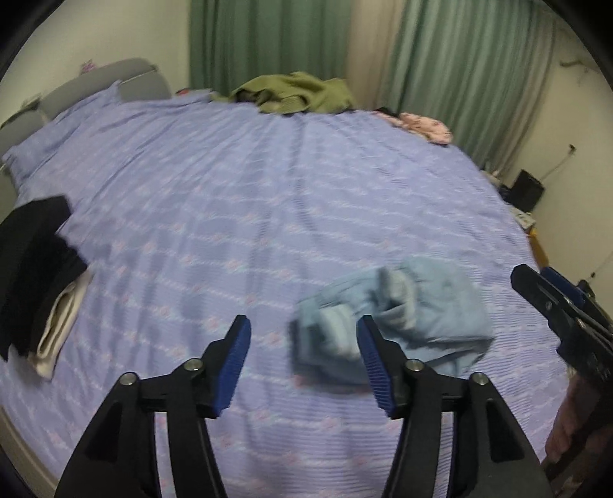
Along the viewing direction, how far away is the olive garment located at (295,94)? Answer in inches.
34.0
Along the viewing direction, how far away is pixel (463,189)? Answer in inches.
26.5
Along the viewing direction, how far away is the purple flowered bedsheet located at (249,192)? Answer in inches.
18.4
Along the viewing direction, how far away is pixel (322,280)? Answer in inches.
14.2
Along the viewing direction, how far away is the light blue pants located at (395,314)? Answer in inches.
9.3
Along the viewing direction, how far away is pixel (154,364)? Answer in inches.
10.0
